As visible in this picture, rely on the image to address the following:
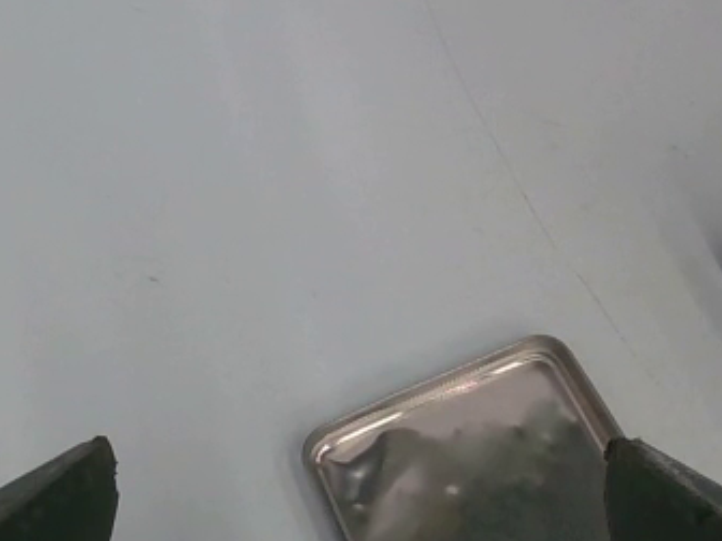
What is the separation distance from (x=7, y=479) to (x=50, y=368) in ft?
0.17

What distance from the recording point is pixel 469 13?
0.45m

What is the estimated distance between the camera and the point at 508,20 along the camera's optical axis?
0.45m

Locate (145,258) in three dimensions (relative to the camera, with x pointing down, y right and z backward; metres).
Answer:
(-0.005, -0.098, -0.384)

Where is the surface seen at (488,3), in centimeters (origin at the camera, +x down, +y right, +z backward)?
(-13.8, 6.6, -45.2)

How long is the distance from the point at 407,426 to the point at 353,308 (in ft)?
0.20

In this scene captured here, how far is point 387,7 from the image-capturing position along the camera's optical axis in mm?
452

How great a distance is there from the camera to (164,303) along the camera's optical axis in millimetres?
373

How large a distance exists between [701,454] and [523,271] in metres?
0.11

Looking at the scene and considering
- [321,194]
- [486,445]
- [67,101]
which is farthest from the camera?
[67,101]

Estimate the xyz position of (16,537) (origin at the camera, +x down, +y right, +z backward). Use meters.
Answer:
(0.035, -0.045, -0.105)

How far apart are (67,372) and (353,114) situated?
0.18 metres

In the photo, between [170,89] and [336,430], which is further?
[170,89]

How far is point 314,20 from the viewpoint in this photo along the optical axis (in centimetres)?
44.9

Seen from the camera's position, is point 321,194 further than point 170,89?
No

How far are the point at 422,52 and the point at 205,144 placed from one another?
11.9 cm

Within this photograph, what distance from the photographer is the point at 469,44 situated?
43.9 centimetres

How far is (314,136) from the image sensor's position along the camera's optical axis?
414mm

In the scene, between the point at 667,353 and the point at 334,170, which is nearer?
the point at 667,353

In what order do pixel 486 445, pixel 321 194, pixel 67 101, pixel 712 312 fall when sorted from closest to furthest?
pixel 486 445 < pixel 712 312 < pixel 321 194 < pixel 67 101

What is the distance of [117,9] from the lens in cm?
45.6

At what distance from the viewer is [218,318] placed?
14.52 inches

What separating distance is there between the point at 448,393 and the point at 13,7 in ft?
1.01
